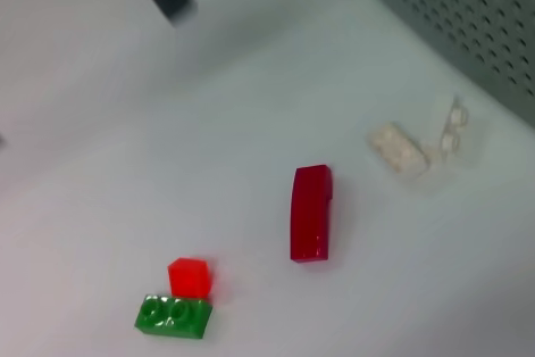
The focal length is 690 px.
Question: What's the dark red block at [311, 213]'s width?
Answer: 1.8 cm

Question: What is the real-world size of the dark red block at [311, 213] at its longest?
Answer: 4.6 cm

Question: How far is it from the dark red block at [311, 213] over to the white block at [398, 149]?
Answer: 5.2 cm

